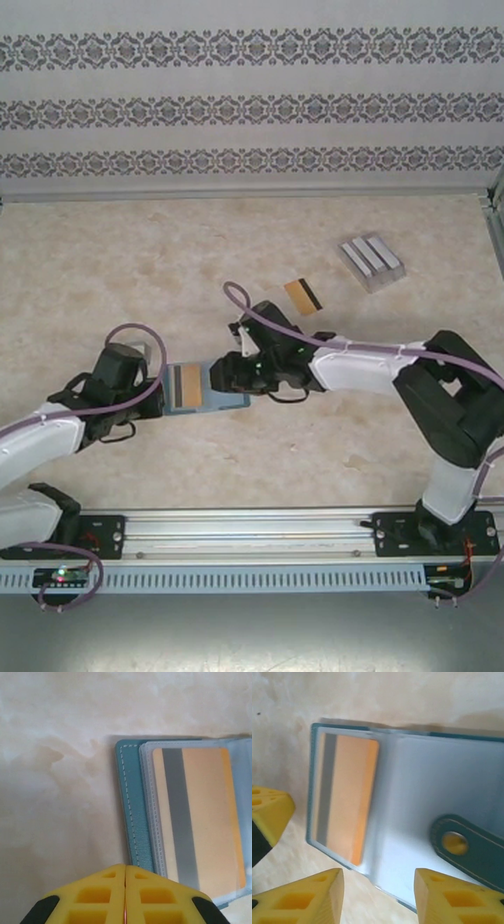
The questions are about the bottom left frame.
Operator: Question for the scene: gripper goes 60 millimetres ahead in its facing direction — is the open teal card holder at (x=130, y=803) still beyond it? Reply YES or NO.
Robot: NO
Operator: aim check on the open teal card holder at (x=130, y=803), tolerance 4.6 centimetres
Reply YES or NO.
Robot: YES
